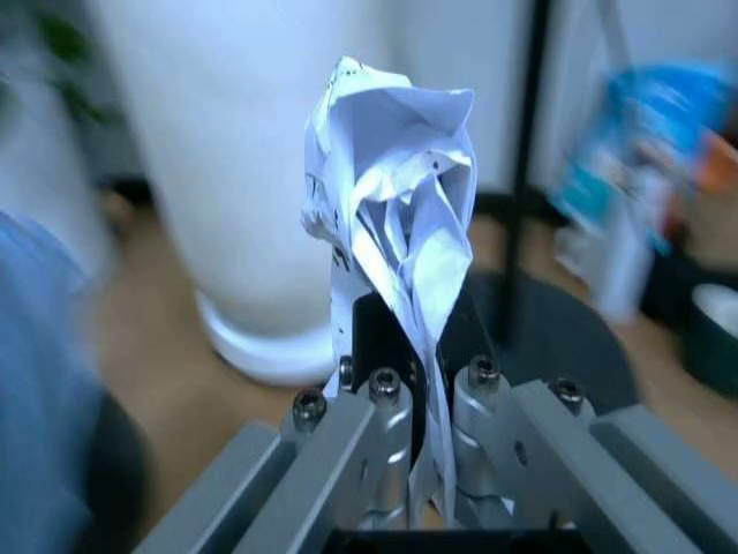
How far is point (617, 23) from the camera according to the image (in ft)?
2.469

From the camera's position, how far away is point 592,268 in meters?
0.706

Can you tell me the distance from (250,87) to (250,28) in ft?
0.153

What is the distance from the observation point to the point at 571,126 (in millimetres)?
857

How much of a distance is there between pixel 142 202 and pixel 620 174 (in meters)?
1.308

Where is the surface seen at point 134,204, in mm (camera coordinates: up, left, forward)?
(180, 759, 1212)

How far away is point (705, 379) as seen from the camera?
1.924ft

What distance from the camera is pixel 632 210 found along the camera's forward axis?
0.622 meters

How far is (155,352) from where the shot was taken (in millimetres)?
765

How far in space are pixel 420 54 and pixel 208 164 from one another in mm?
595

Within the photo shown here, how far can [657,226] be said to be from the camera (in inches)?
26.16

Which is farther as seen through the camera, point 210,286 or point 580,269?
point 580,269

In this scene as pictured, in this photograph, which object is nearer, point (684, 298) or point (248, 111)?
point (248, 111)

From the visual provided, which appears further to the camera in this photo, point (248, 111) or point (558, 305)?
point (558, 305)

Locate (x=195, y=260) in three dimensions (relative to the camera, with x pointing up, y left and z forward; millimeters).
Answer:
(21, 261, 568)

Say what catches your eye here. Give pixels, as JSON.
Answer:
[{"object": "crumpled paper ball", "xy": [392, 219]}]

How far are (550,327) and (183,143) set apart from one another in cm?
59.6

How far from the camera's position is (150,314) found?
846 millimetres
